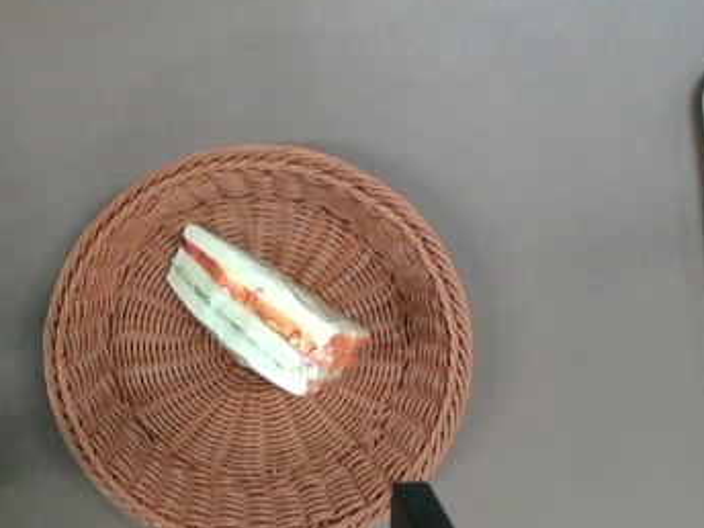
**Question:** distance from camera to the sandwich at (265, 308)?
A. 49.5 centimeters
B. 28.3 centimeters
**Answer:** A

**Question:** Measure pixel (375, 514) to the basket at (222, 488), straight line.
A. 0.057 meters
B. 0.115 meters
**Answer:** B

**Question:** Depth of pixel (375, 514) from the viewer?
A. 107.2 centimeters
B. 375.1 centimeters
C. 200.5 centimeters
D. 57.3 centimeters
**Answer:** D

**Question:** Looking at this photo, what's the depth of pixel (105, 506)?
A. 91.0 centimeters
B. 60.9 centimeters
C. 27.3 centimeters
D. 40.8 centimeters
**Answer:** B

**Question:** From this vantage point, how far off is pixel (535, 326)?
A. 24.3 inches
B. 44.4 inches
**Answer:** A

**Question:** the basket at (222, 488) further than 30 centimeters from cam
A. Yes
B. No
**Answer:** A

